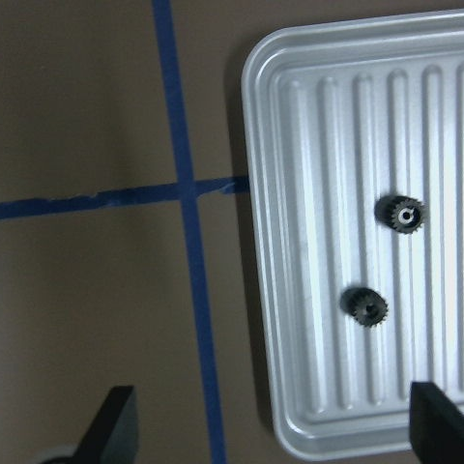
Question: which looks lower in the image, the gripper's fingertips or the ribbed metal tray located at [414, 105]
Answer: The gripper's fingertips are lower in the image.

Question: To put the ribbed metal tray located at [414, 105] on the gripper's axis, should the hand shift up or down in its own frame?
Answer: Go up.

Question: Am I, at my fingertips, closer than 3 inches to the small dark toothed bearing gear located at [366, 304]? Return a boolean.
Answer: False

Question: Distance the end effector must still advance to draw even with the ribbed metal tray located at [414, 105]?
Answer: Around 4.5 inches to go.

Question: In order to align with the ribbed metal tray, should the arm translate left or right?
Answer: The answer is right.

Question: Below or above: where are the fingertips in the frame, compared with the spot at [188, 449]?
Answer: The fingertips appear above the spot at [188, 449] in the frame.

